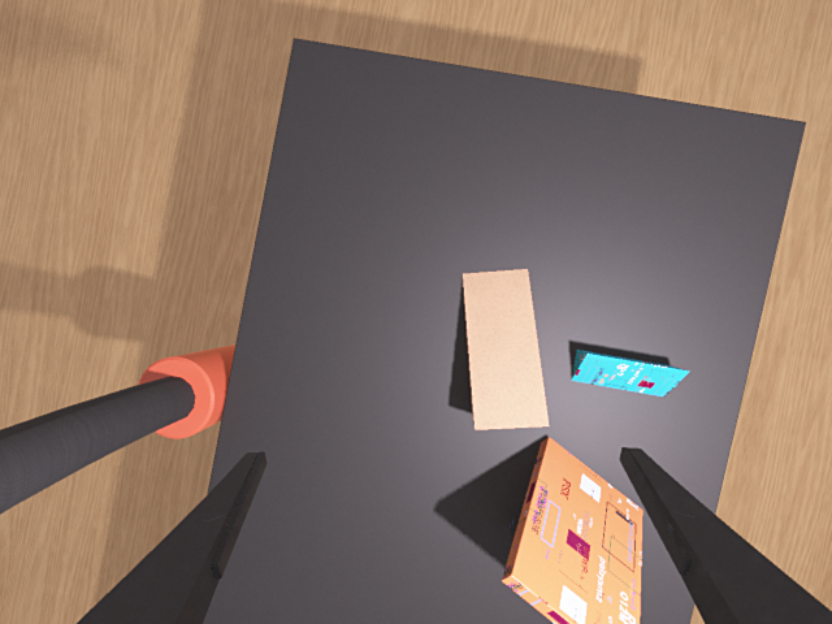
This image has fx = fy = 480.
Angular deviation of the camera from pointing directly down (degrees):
5
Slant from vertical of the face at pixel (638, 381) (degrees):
39
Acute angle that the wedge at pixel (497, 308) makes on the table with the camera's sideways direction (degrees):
86
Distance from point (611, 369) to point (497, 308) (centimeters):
12.8
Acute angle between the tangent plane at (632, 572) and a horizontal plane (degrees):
57
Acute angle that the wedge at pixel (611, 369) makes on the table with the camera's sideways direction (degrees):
10
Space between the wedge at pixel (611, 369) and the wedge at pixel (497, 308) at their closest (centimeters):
3.7
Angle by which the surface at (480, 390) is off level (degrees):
23
